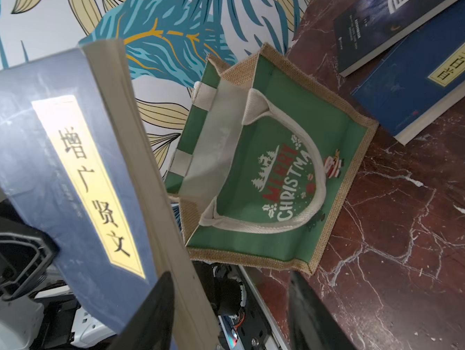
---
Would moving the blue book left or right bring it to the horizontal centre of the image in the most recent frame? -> left
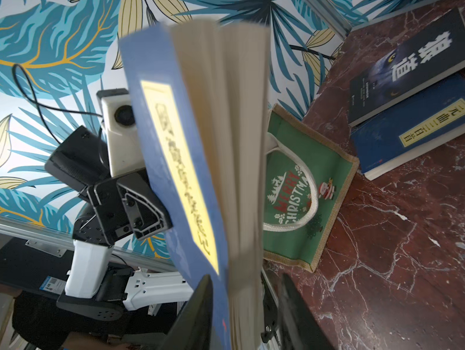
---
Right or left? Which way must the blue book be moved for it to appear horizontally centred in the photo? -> left
